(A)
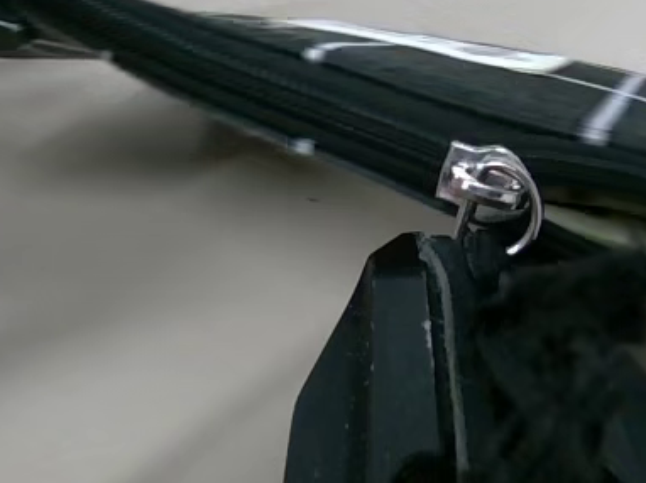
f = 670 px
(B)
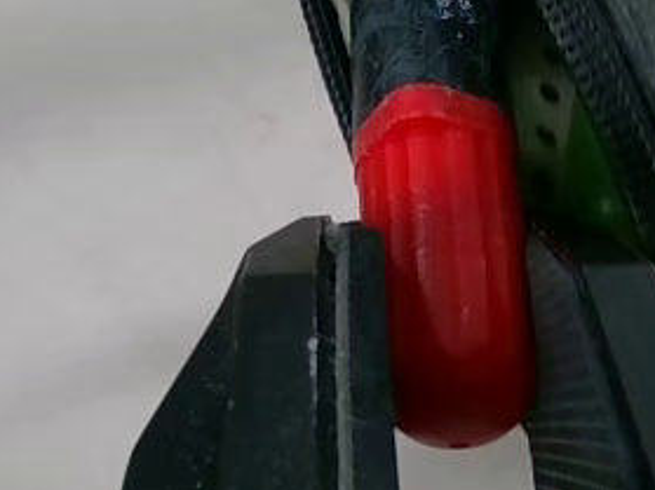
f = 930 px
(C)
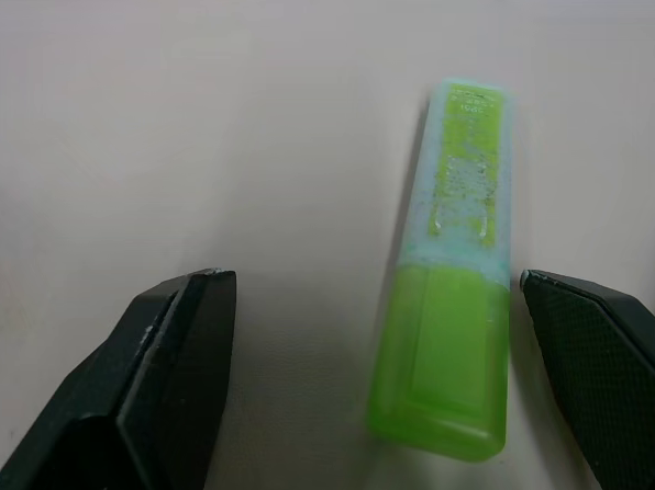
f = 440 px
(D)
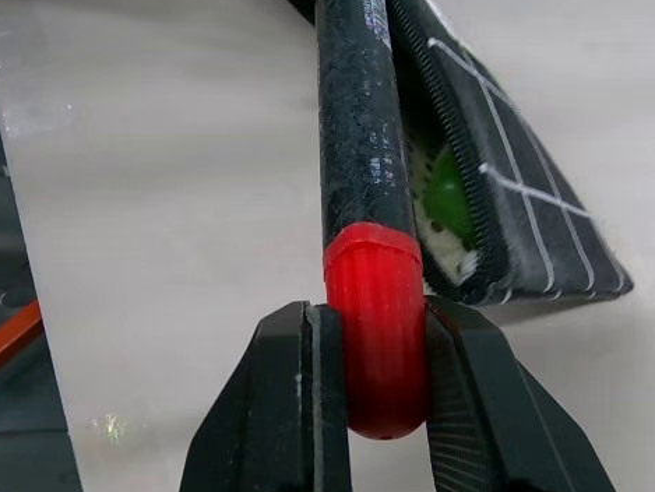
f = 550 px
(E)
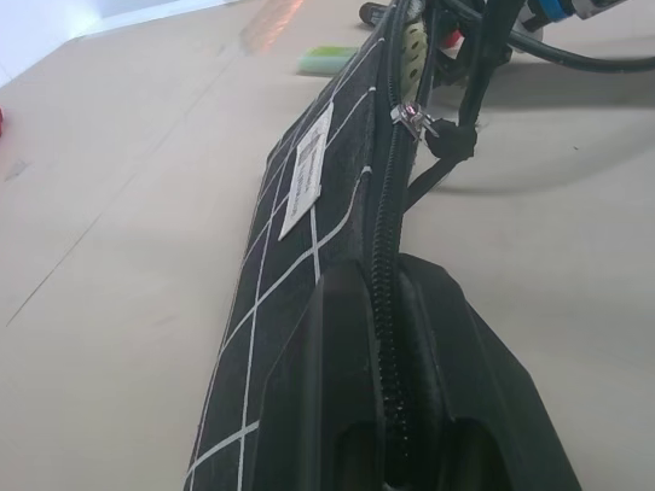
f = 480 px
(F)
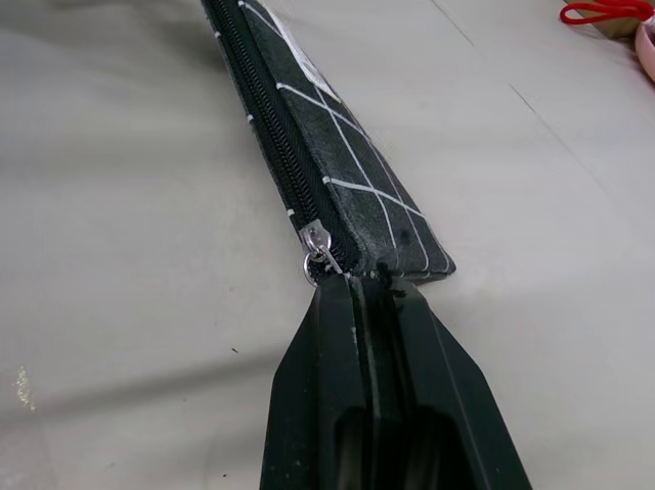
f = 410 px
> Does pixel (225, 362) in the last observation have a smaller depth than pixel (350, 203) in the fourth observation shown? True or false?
false
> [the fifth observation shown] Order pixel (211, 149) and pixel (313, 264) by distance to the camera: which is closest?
pixel (313, 264)
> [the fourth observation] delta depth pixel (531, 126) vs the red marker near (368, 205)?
15.8 centimetres
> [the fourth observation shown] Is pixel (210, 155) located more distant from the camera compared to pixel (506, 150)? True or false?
true
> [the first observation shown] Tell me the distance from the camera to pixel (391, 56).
10.8 centimetres
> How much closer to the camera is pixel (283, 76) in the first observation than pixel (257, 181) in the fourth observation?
12.7 centimetres
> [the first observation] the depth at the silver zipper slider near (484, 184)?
8.3 centimetres
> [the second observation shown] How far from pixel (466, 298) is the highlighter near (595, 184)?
2.4 centimetres
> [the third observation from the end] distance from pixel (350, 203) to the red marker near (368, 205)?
0.4 centimetres
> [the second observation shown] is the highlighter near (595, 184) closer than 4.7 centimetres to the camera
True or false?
false
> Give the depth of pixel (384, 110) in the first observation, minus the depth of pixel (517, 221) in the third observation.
-2.2 centimetres
